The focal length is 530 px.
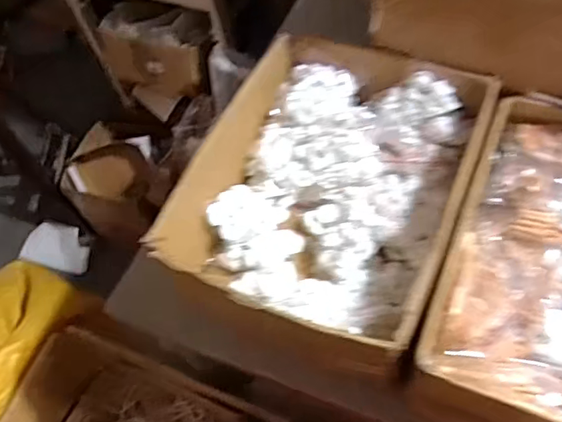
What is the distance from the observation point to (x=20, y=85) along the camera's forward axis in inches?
77.82

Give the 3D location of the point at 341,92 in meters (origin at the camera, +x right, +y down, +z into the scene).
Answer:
(0.070, -0.135, 0.611)

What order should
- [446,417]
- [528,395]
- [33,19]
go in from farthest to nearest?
[33,19], [446,417], [528,395]

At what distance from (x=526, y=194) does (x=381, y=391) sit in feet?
0.78

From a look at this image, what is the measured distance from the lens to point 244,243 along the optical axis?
585mm

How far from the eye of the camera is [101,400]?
3.020 ft

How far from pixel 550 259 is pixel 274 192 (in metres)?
0.30

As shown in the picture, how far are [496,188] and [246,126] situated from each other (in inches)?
10.91

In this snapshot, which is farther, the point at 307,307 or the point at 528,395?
the point at 307,307

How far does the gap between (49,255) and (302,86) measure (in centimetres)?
116.6

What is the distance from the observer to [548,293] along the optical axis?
0.45 meters

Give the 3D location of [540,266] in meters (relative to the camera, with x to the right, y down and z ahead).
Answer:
(0.238, 0.051, 0.464)

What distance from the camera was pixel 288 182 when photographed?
60.4 centimetres

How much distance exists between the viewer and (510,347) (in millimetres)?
430

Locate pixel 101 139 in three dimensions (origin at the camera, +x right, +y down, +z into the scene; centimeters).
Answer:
(-49.4, -19.5, 152.7)

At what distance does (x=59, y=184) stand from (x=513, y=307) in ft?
4.15

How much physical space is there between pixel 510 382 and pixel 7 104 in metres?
2.03

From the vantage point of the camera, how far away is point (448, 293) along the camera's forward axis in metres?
0.44

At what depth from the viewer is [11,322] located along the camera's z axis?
91.8 centimetres

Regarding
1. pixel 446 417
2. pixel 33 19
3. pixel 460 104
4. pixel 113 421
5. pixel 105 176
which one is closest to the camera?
pixel 446 417

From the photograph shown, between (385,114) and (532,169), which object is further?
(385,114)

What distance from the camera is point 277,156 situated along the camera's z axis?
23.76 inches

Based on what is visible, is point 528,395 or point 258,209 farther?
point 258,209
